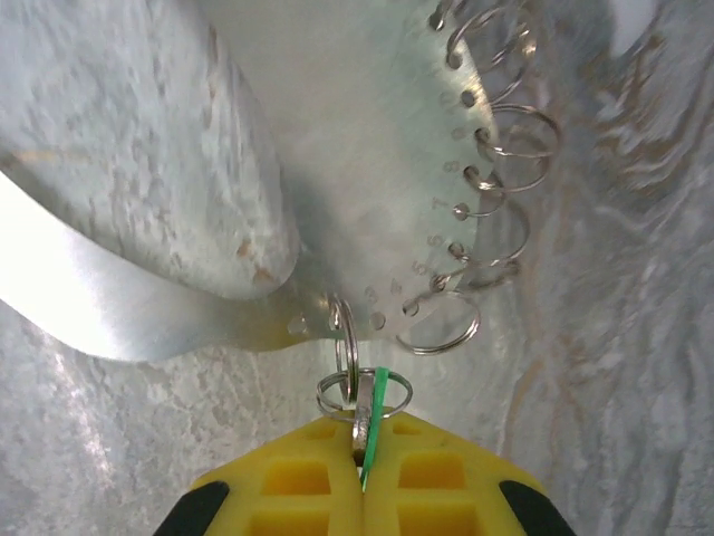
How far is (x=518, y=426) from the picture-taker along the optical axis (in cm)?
13.5

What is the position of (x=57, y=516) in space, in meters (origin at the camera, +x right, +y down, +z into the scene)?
(-0.072, 0.059, 0.104)

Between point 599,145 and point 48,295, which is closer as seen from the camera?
point 48,295

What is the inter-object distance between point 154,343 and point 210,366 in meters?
0.014

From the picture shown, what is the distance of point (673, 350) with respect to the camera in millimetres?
147

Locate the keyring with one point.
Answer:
(351, 355)

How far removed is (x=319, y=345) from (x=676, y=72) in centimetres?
13.5

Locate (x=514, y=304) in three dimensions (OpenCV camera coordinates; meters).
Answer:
(0.046, 0.011, 0.128)

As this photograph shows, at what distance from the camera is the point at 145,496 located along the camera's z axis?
0.355ft

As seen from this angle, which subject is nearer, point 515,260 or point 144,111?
point 144,111

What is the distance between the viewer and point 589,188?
0.129 m

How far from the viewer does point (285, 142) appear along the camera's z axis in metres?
0.105

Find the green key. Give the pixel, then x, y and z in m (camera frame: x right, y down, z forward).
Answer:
[378,405], at (0.004, 0.024, 0.076)

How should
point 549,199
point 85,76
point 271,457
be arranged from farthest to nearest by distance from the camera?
point 549,199, point 85,76, point 271,457

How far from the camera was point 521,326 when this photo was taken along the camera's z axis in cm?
13.0

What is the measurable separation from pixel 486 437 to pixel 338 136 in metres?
0.098

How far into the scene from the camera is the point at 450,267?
120 millimetres

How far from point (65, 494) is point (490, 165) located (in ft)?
0.445

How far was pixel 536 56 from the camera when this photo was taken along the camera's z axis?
11.9 centimetres
